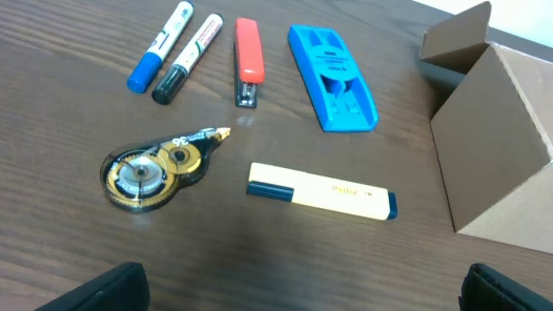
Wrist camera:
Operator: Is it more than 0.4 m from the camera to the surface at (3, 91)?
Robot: no
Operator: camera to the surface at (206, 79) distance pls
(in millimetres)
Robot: 318 mm
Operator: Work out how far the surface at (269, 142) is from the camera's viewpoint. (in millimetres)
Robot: 287 mm
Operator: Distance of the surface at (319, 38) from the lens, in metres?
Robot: 0.362 m
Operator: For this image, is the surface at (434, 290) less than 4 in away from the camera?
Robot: no
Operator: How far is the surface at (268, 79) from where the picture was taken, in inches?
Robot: 13.3 in
